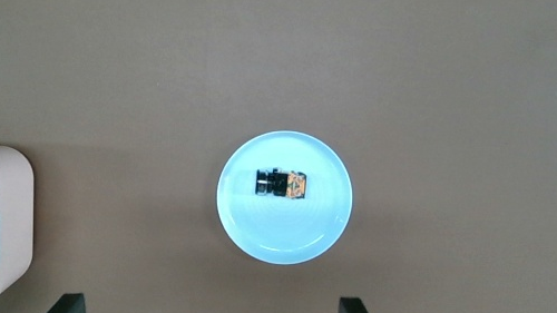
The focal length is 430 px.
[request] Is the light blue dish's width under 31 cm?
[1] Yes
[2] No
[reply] [1]
